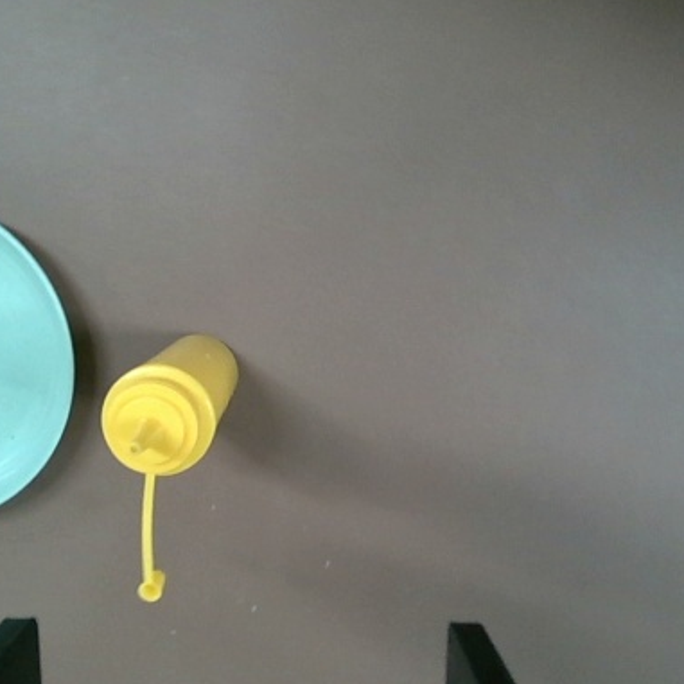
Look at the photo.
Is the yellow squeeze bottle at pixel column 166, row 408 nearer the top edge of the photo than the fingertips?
yes

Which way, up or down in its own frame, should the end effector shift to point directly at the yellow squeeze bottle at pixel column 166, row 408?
up

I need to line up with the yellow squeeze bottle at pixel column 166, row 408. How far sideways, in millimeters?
left 39 mm

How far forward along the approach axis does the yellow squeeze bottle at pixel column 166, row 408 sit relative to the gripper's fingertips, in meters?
about 0.118 m

